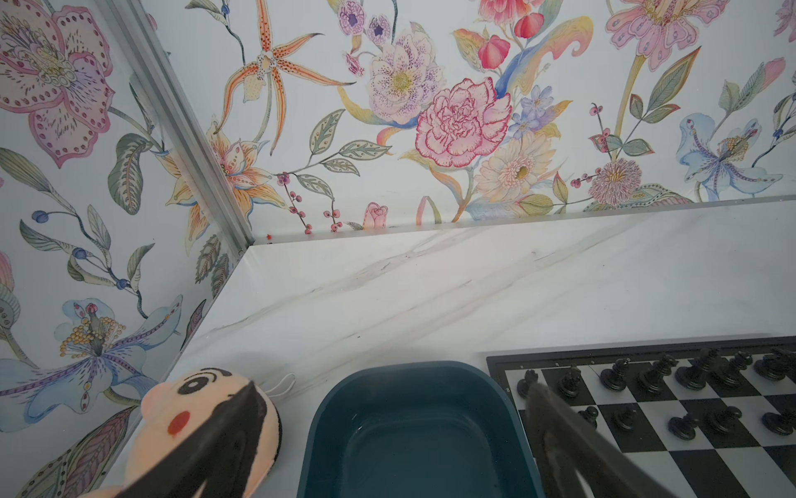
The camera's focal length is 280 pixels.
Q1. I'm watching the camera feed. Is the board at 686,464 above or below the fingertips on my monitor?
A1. In the picture, the board at 686,464 is below the fingertips.

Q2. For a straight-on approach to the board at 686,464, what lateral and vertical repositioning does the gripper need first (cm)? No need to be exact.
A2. I'd say 23 centimeters to the right and 16 centimeters down.

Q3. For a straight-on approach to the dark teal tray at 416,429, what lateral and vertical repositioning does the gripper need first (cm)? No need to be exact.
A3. I'd say 2 centimeters to the right and 18 centimeters down.

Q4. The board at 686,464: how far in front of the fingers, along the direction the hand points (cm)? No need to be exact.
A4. 6 centimeters or so.

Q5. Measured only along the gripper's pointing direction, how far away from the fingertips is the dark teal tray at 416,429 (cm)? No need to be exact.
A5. Something like 10 centimeters.

